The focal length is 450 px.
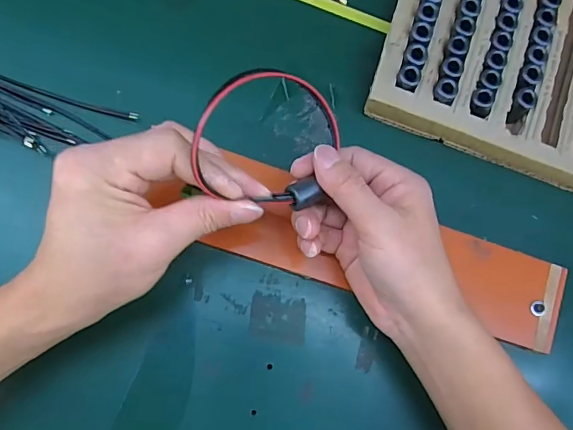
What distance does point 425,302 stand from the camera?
0.842ft

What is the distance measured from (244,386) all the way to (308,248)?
0.120 meters

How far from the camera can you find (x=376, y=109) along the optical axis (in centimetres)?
36.3

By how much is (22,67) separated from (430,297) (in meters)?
0.336

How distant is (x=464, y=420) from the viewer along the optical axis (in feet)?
0.896

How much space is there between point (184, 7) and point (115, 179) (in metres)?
0.207

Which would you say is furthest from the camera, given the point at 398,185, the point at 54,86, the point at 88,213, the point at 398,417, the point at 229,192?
the point at 54,86

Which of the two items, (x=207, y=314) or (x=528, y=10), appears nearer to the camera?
(x=207, y=314)

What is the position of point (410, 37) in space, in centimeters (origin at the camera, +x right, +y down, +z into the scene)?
(9.7, -13.5, 36.6)

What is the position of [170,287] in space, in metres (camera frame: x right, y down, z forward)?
(-0.084, 0.055, 0.328)

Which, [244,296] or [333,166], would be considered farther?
[244,296]

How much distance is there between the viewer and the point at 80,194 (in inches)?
9.02

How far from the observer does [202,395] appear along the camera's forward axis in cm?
31.2

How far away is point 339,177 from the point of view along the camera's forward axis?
0.281 meters

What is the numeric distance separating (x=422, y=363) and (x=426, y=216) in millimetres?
97

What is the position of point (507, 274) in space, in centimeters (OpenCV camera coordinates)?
(18.4, 5.1, 35.9)

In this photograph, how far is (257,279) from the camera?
337 millimetres

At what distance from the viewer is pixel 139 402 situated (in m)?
0.305

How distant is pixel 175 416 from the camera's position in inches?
11.99

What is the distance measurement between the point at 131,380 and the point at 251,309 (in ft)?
0.319

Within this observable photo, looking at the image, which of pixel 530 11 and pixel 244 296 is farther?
pixel 530 11

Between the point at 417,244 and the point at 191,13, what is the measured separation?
26.0cm

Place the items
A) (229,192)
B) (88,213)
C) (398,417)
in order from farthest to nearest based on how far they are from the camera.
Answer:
1. (398,417)
2. (229,192)
3. (88,213)
